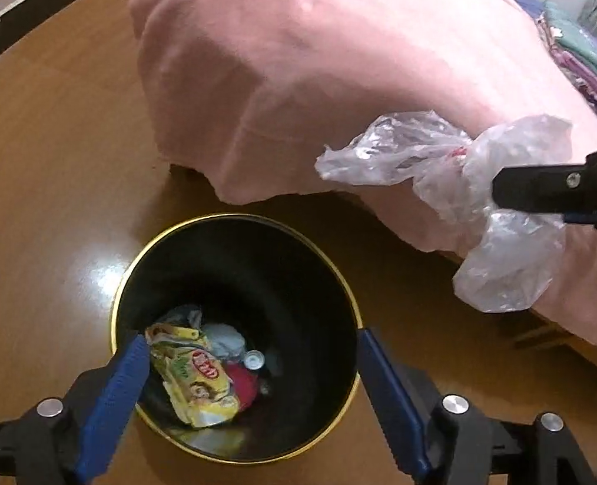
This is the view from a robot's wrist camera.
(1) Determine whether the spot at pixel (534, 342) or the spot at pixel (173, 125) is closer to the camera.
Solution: spot at pixel (173, 125)
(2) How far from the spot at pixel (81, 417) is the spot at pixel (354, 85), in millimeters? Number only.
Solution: 297
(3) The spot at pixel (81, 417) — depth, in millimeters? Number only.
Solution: 67
